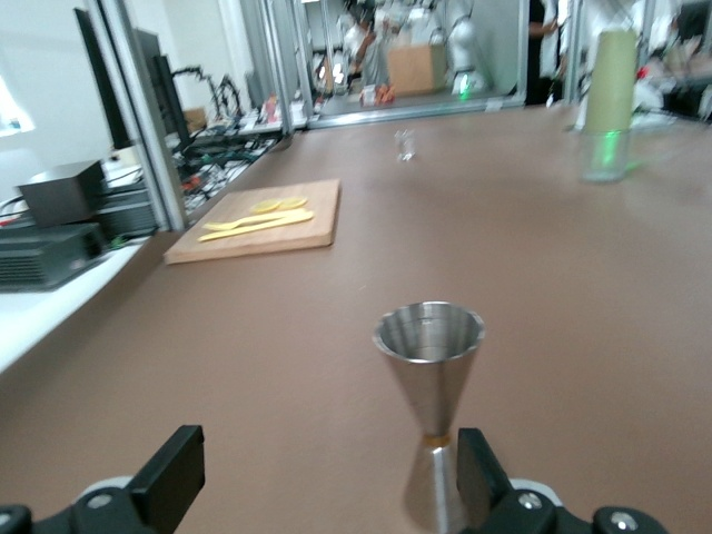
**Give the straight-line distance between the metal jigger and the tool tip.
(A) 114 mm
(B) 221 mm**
A

